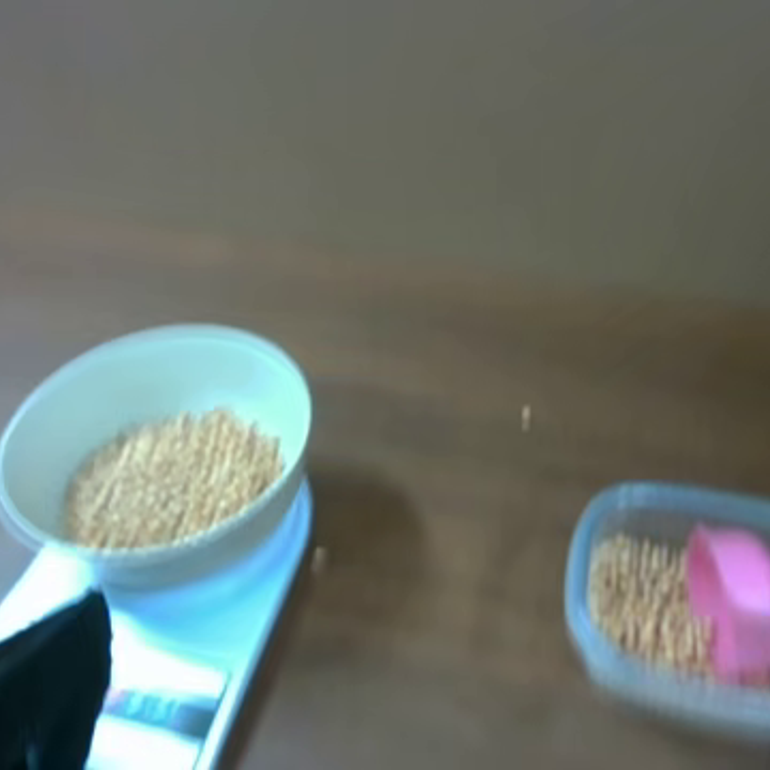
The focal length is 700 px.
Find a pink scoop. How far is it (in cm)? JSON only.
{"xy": [736, 587], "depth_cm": 32.9}
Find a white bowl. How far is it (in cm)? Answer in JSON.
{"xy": [170, 371], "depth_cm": 44.7}
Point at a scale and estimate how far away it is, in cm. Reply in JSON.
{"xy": [189, 627], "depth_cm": 38.1}
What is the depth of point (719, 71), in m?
0.504
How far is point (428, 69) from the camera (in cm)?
54.9
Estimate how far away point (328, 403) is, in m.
0.540
